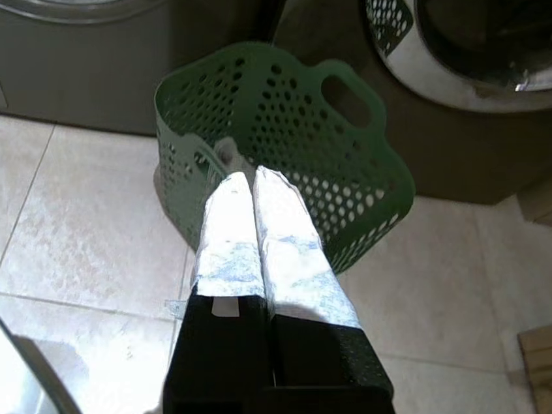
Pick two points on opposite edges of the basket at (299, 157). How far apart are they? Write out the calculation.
True size ≈ 38.7 cm
Opposite edges: (156, 132), (411, 177)
Apparent size = sqrt((411 - 156)^2 + (177 - 132)^2) = 259 px
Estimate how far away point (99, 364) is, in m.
0.71
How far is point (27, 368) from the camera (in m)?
0.47
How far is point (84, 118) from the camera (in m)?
0.91
